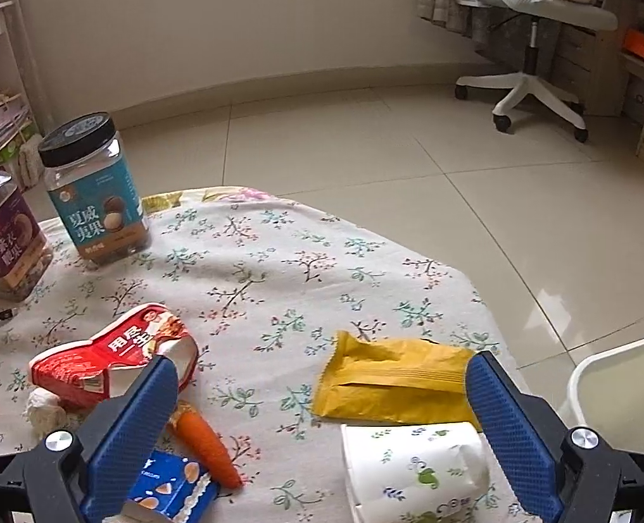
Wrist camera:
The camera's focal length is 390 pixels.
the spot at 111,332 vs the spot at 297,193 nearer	spot at 111,332
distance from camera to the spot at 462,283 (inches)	14.3
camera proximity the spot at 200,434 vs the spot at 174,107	spot at 200,434
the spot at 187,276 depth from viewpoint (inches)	15.3
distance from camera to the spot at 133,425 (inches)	3.4
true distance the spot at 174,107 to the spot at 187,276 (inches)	52.8
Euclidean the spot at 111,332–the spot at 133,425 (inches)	10.0
